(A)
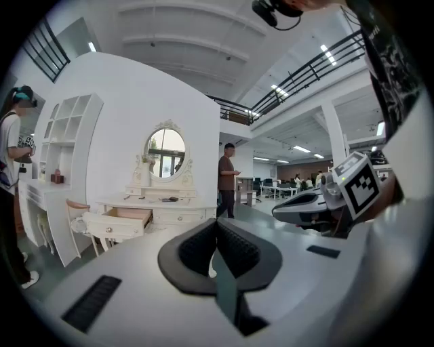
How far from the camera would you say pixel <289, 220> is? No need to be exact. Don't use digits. Fourteen centimetres.
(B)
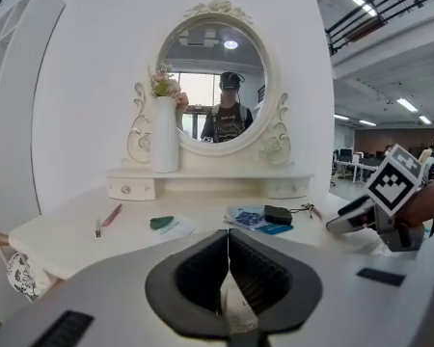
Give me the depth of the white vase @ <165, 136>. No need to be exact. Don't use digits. Forty-three centimetres.
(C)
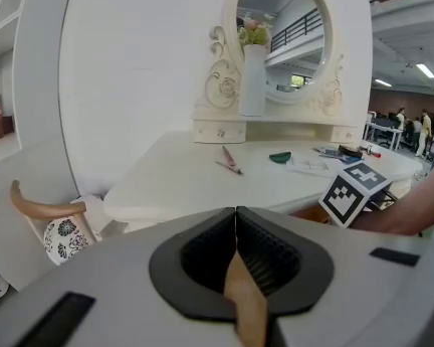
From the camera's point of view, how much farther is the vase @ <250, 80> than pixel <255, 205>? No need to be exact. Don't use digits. Eighteen centimetres.
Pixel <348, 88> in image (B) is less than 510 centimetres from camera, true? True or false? True.
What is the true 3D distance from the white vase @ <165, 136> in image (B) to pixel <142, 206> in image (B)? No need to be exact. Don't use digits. Twenty-two centimetres.
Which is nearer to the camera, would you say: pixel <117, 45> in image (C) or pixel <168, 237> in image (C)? Pixel <168, 237> in image (C).
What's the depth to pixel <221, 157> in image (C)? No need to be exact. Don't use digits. Thirty-nine centimetres.
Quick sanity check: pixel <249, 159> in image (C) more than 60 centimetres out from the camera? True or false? False.
